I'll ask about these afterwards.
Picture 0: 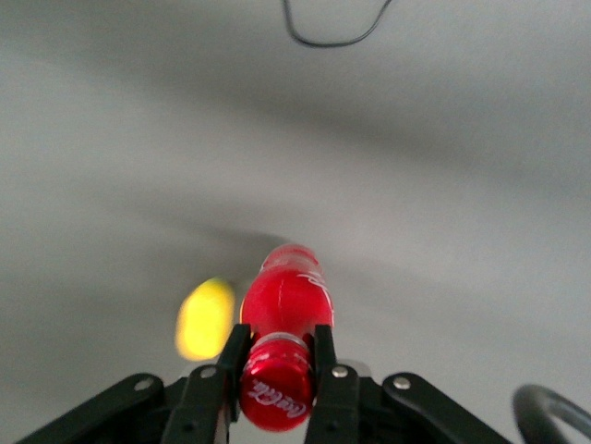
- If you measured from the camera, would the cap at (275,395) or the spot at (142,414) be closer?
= spot at (142,414)
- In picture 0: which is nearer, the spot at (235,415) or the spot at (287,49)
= spot at (235,415)
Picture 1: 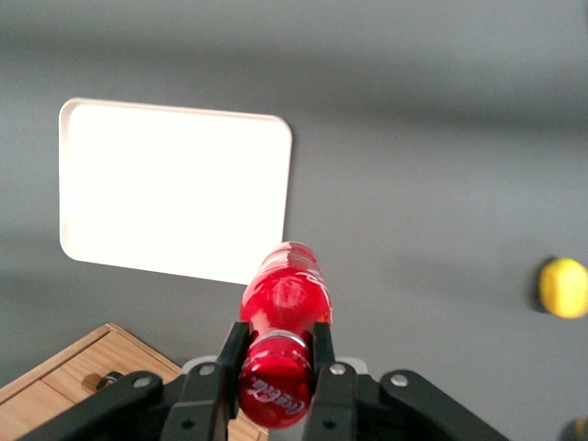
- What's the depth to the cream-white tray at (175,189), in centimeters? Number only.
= 55.5
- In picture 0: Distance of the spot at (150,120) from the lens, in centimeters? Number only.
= 37.3
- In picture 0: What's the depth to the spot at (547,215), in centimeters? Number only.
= 37.6
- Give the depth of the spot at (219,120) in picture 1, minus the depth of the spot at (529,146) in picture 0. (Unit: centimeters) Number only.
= 16.8
